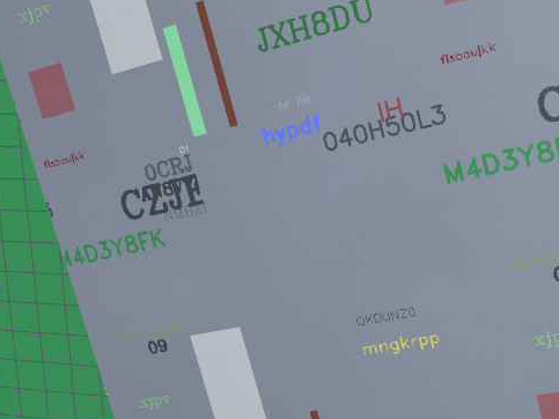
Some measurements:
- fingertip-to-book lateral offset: Right: 13 millimetres
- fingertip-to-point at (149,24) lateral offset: Left: 34 millimetres
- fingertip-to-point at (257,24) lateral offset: Left: 12 millimetres
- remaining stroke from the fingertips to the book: 25 millimetres
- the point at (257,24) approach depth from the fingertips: 41 millimetres
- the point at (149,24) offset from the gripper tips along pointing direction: 46 millimetres
